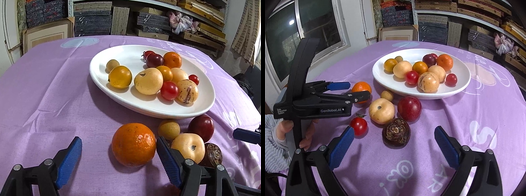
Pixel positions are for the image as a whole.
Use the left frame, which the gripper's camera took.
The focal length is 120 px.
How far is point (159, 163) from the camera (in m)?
0.13
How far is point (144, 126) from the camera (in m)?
0.12
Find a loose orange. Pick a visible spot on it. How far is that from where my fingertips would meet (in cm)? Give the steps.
Where the fingertips would meet: at (119, 137), depth ≈ 13.1 cm
Loose orange: at (133, 145), depth ≈ 10.1 cm
Ahead = object depth - fingertip depth = 10.1 - 13.1 = -3.0 cm
Right of the fingertips ≈ 1.3 cm
Down from the fingertips ≈ -0.1 cm
Total distance = √(ahead² + right² + down²) = √((-3.0)² + 1.3² + (-0.1)²) = 3.3 cm
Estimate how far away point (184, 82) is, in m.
0.17
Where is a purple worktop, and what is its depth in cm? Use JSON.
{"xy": [41, 100], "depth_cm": 18.4}
